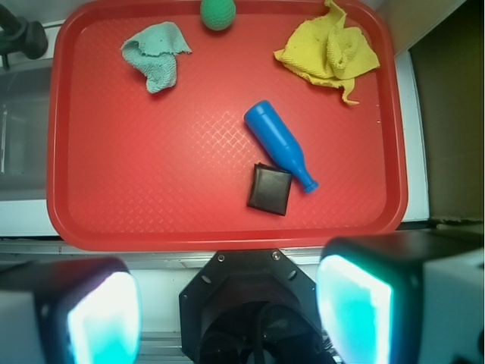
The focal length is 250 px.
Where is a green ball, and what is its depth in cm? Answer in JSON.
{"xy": [217, 13], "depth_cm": 26.7}
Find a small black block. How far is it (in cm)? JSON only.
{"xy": [270, 189], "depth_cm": 26.5}
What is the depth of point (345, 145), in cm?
29.3
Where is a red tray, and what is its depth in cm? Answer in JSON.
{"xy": [151, 189], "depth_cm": 28.2}
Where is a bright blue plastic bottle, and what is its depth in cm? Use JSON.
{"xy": [280, 143], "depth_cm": 26.5}
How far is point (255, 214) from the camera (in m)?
0.284
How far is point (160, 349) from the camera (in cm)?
26.9
